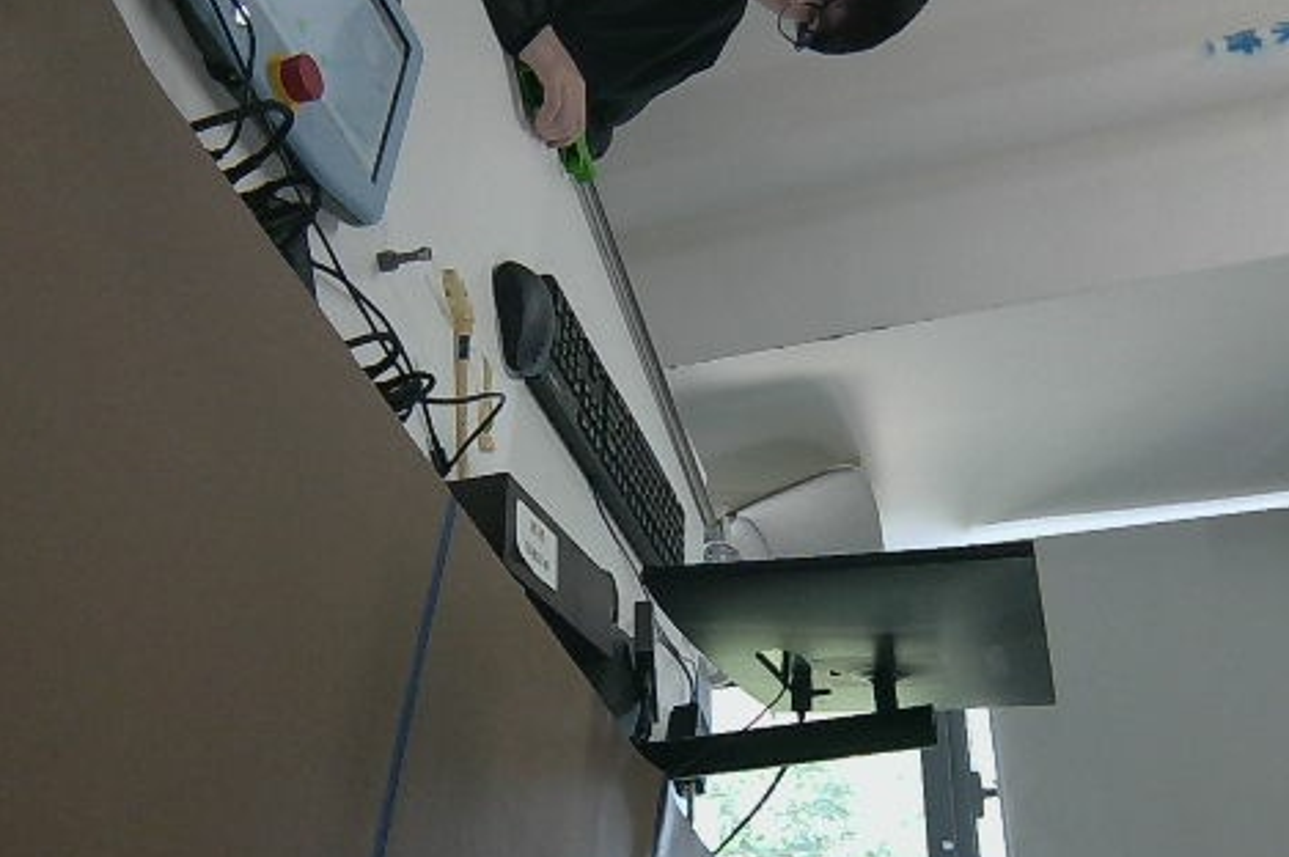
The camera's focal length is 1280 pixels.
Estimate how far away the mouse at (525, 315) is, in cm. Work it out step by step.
True size ≈ 10.0 cm
Opposite edges: (517, 265), (535, 373)
Apparent size = √((535 - 517)² + (373 - 265)²) = 109 px
Distance = focal length × true size / apparent size = 1280 × 10.0 / 109 = 117.4 cm
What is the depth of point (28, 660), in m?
0.46
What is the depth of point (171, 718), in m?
0.53
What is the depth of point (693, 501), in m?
1.77
